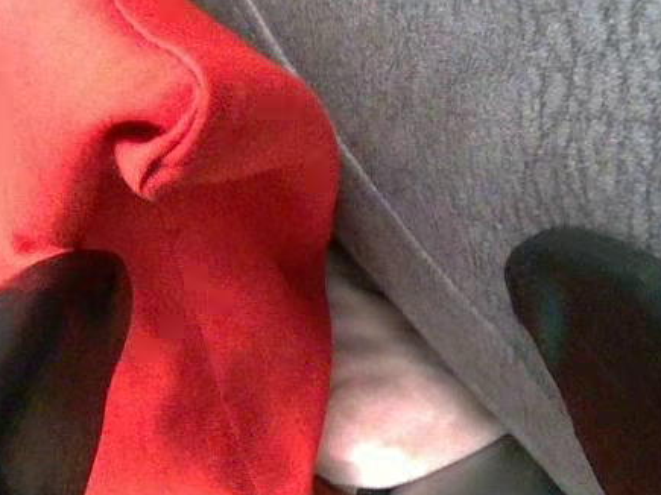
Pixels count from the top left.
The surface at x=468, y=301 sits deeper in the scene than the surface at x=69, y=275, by 5.8 cm.
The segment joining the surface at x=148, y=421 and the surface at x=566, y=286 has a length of 8.4 cm.
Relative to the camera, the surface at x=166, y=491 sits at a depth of 13.8 cm.
